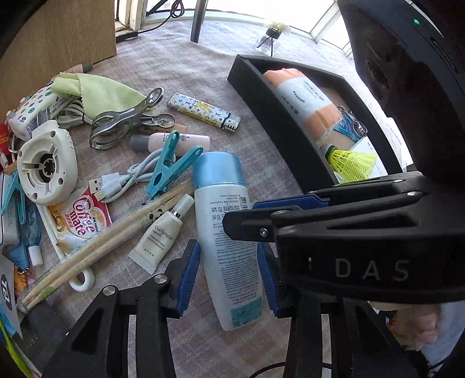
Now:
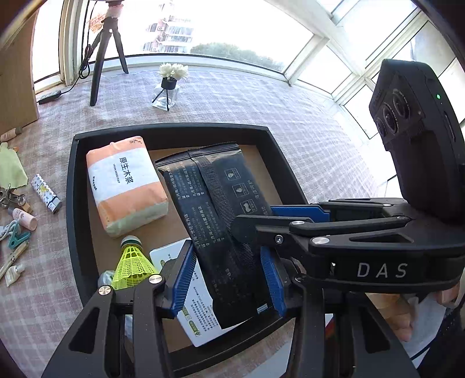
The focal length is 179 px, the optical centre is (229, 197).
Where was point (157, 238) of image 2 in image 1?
hidden
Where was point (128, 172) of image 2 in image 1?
[316, 93]
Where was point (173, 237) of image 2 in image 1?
hidden
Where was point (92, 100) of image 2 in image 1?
[195, 38]
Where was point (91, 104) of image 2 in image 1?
[195, 41]
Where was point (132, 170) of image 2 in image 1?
[317, 92]
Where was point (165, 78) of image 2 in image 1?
[270, 28]
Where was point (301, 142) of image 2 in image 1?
hidden
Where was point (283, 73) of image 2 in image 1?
[309, 32]
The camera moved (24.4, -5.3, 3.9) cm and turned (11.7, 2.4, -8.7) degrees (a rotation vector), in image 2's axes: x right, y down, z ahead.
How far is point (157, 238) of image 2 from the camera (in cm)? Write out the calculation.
Match in image 1: hidden, so can't triangulate
Depth by eye ≈ 21.3 cm
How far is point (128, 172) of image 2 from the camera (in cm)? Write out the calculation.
Match in image 1: (316, 93)
Lens distortion: too large to triangulate
Depth by eye ≈ 18.2 cm
